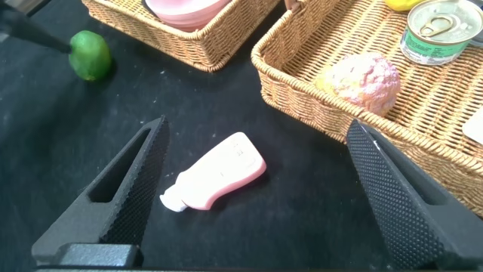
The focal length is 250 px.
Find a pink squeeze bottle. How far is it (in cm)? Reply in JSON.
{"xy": [232, 165], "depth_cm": 25.5}
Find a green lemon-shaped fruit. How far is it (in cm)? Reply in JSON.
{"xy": [89, 57], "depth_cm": 38.3}
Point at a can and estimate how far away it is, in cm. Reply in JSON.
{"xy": [445, 21], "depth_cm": 25.1}
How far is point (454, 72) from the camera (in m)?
0.262
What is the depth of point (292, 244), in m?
0.229
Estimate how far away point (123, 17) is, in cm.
40.3
